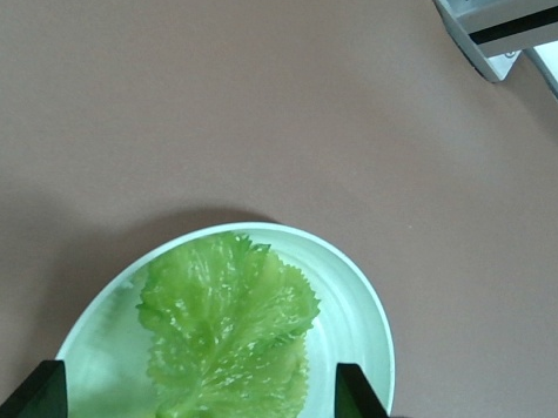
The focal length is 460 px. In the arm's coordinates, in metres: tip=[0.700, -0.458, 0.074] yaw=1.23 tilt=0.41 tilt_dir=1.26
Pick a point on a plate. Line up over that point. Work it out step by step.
Plate: pixel (103, 349)
Going straight down, the gripper lands at: (159, 339)
Gap right in the image ~ -0.025 m
Gap up in the image ~ -0.005 m
Image right, in the arm's axes = (cos(yaw), sin(yaw)) = (cos(1.23), sin(1.23)) = (0.334, 0.942)
Image up, in the arm's axes = (-sin(yaw), cos(yaw)) = (-0.942, 0.334)
Move = gap right * image right + gap up * image up = -0.025 * (0.334, 0.942) + (-0.005) * (-0.942, 0.334) = (-0.004, -0.025) m
Goal = tip + move = (0.700, -0.458) + (-0.004, -0.025) = (0.696, -0.483) m
Distance to move = sqrt((-0.004)**2 + (-0.025)**2) = 0.025 m
Lined up before moving (within 0.02 m)? 0.025 >= 0.02, so no
